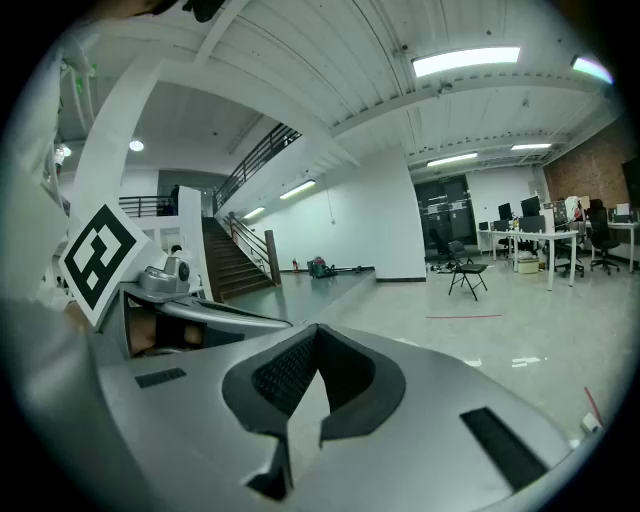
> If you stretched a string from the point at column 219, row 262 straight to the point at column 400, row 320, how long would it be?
3.81 meters
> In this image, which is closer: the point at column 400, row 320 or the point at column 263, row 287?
the point at column 400, row 320
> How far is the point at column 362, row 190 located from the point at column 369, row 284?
2.03 meters
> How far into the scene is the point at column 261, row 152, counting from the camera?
3.44 meters
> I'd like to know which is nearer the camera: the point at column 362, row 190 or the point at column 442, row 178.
the point at column 362, row 190
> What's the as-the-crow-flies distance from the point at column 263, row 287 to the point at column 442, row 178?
5.87 meters
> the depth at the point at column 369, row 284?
2.85 meters
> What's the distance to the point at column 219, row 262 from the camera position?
3.25 meters
